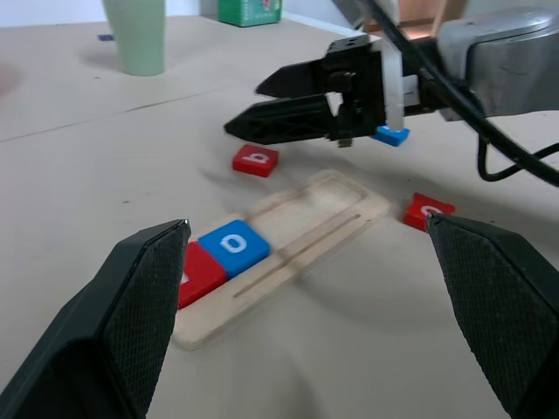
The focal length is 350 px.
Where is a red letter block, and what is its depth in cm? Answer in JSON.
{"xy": [253, 161], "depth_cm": 27.0}
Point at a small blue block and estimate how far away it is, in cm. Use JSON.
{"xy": [233, 244], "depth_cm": 19.6}
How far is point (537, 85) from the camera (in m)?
0.188
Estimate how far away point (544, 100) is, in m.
0.192
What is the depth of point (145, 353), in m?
0.070
